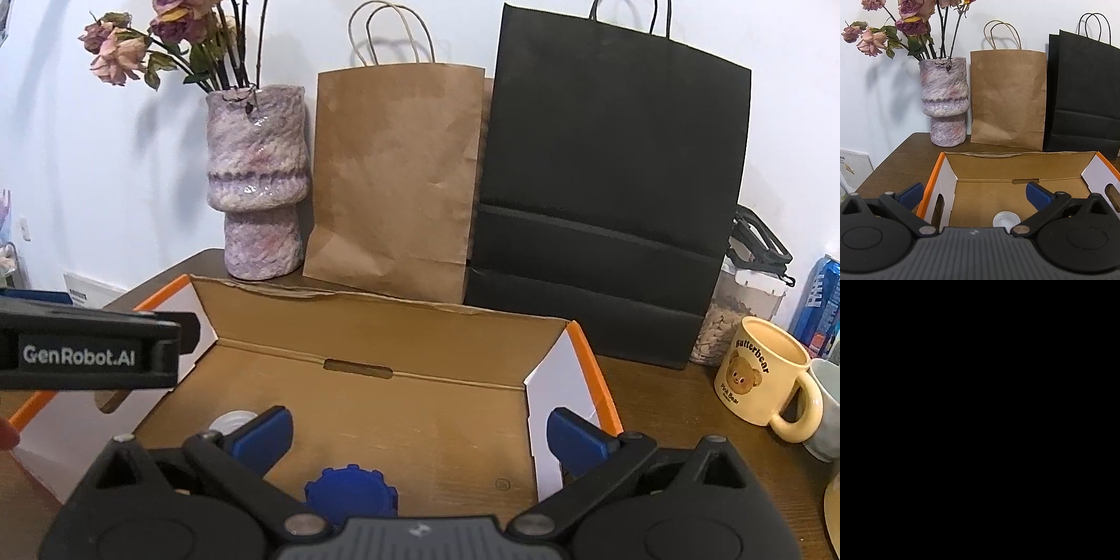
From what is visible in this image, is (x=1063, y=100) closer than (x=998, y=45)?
Yes

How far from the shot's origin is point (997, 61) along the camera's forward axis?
38.6 centimetres

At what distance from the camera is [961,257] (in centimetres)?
4.3

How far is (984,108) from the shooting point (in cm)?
44.4

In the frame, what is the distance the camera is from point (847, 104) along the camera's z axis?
1.875 feet

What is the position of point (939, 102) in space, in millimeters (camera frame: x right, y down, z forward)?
(-99, -92, 380)

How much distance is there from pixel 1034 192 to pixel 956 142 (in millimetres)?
350

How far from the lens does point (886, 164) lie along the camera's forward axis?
0.369 m

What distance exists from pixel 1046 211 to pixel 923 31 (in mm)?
360

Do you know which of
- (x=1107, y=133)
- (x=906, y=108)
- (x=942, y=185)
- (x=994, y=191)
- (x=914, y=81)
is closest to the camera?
(x=942, y=185)

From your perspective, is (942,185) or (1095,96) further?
(1095,96)

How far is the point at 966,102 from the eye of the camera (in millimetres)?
420

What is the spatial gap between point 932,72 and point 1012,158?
0.266m

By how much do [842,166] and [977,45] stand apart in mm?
1098

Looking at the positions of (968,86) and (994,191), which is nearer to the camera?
(994,191)

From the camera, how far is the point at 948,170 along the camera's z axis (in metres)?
0.283

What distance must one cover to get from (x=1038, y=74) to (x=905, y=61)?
0.429 m

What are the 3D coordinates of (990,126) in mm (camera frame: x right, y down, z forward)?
(29, -40, 455)

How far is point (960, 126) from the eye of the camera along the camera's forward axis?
44.8 cm

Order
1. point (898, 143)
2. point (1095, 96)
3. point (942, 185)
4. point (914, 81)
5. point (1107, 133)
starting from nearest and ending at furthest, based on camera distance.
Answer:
point (942, 185)
point (1095, 96)
point (1107, 133)
point (914, 81)
point (898, 143)

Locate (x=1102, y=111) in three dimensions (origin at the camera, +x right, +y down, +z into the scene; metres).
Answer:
(0.326, -0.076, 0.331)

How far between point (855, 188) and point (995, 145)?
1.084 m

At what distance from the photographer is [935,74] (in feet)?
1.140
